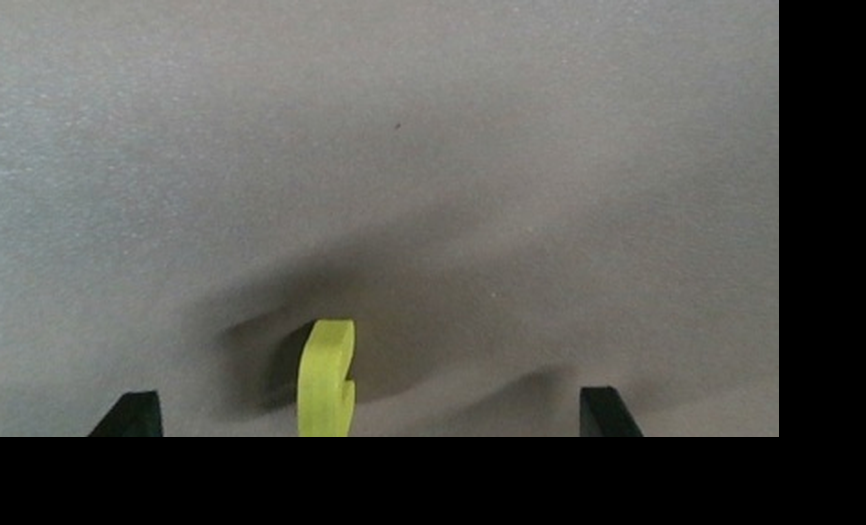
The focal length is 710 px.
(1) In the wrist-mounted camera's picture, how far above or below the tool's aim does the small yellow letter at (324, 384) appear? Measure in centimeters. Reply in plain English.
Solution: Should be 1.6 cm up.
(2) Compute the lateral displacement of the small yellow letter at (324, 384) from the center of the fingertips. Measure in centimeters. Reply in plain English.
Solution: 0.8 cm left, more or less.
